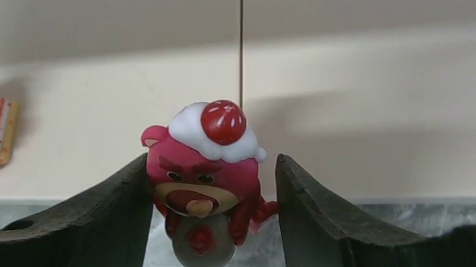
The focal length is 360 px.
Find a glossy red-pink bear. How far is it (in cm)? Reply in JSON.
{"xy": [204, 157], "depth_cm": 9.9}
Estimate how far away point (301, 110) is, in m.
0.173
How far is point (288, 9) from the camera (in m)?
0.192
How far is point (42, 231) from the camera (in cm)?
6.9
